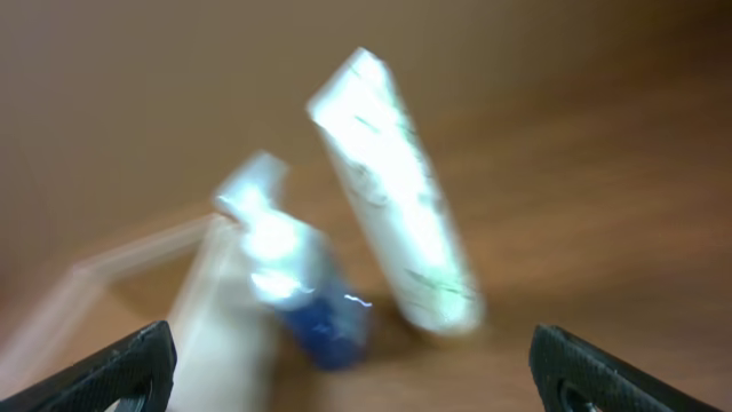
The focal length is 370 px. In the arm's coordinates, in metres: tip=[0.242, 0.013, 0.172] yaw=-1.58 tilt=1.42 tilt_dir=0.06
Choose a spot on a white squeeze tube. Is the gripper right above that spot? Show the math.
White squeeze tube: pixel (359, 116)
Going straight down, the gripper lands: below the image
Offset right in the image ≈ 0.003 m
Offset up in the image ≈ 0.129 m
Image right, in the arm's axes = (cos(yaw), sin(yaw)) = (cos(-1.58), sin(-1.58)) = (-0.009, -1.000)
Image up, in the arm's axes = (-sin(yaw), cos(yaw)) = (1.000, -0.009)
Move = offset right · image right + offset up · image up = 0.003 · (-0.009, -1.000) + 0.129 · (1.000, -0.009) = (0.129, -0.004) m
Goal = tip + move = (0.242, 0.013) + (0.129, -0.004) = (0.371, 0.009) m
Distance to move = √(0.129² + (-0.004)²) = 0.129 m
Lined up (within 0.02 m)? 0.129 ≥ 0.02, so no
